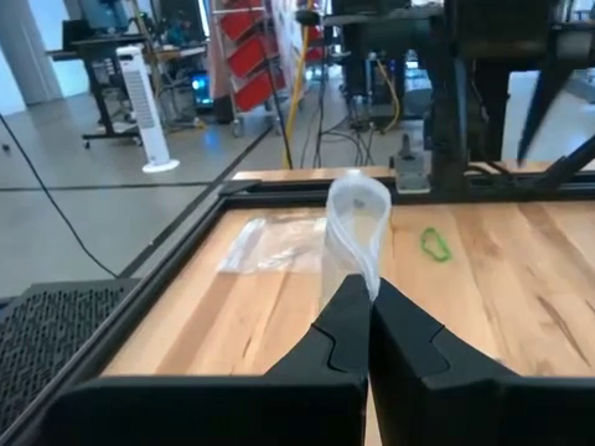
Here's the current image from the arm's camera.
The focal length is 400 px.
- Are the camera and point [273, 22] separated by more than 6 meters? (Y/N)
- N
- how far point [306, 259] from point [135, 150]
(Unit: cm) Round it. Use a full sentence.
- Measured point to point, point [306, 259] and point [135, 150] are 387 centimeters apart.
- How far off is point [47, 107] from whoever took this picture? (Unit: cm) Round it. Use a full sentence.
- Point [47, 107] sits 544 centimeters from the camera.
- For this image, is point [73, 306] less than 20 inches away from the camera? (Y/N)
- N
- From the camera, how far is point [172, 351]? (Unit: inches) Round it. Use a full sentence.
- In this image, the depth of point [172, 351] is roughly 16 inches.
